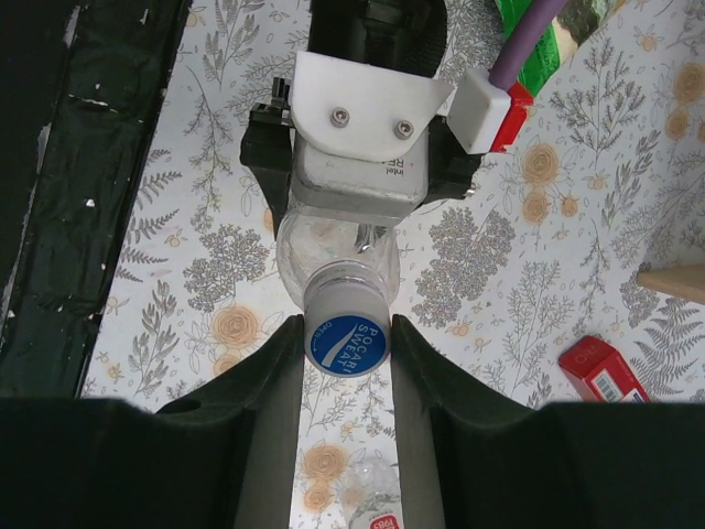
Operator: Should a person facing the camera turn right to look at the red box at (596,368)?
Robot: no
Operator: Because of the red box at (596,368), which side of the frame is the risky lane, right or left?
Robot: right
